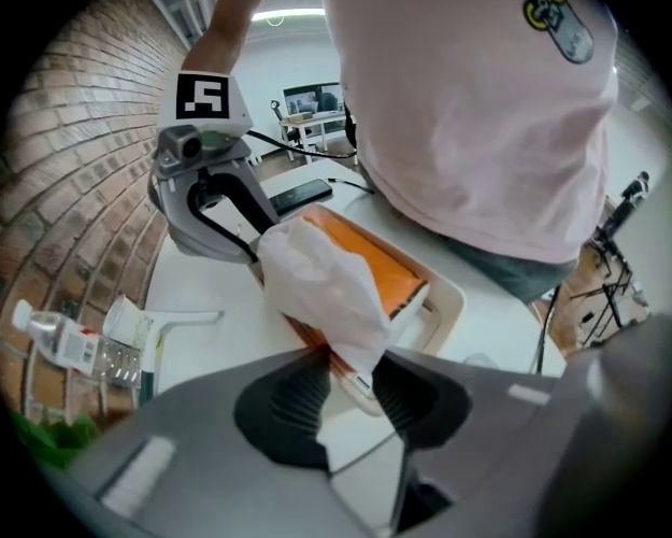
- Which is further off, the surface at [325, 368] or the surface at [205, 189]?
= surface at [205, 189]
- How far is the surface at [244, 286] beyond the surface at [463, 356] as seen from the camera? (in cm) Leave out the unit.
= 8.5
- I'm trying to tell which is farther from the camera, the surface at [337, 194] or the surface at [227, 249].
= surface at [337, 194]
